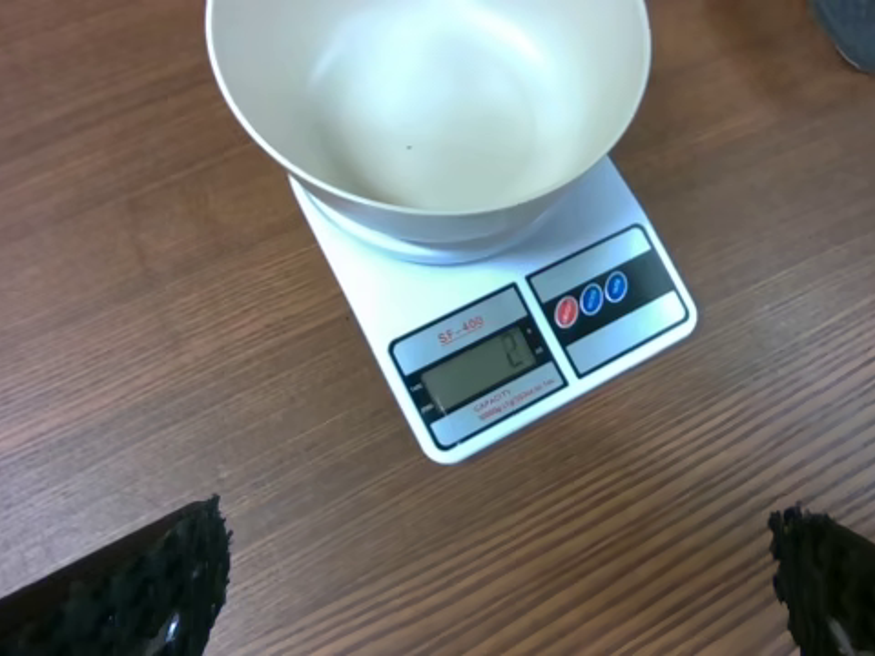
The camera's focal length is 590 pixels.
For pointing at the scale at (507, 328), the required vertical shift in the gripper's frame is down.
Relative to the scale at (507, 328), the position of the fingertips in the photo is lower.
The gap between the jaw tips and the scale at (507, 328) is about 18.7 centimetres.
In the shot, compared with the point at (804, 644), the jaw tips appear higher.
